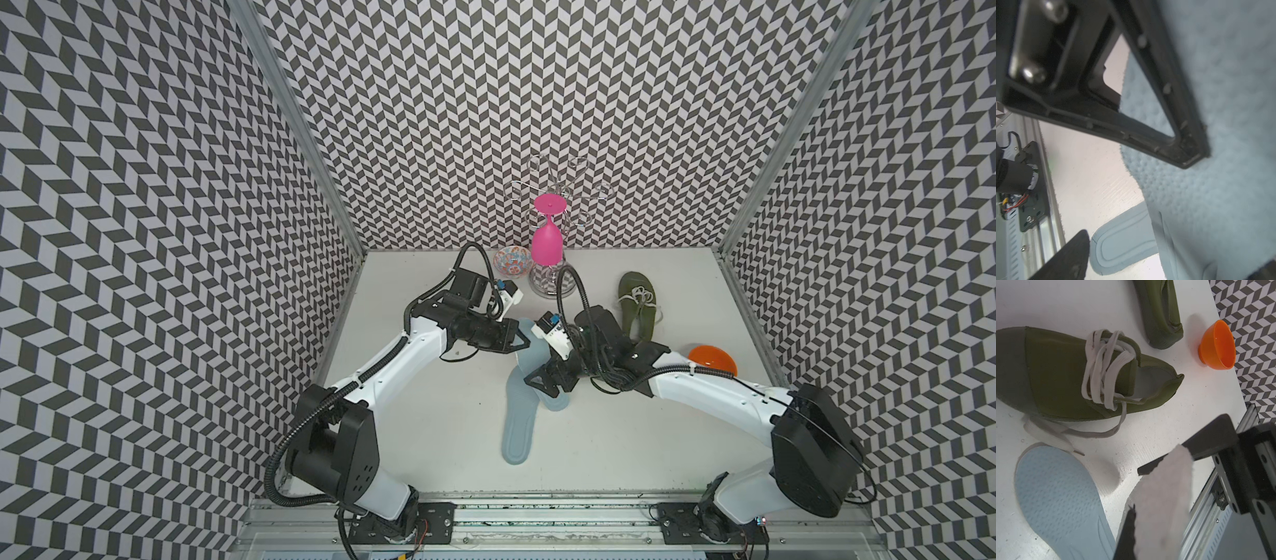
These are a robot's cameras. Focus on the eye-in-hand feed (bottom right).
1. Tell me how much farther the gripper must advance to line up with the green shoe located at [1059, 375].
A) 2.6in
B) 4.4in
B) 4.4in
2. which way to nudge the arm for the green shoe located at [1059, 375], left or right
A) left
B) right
A) left
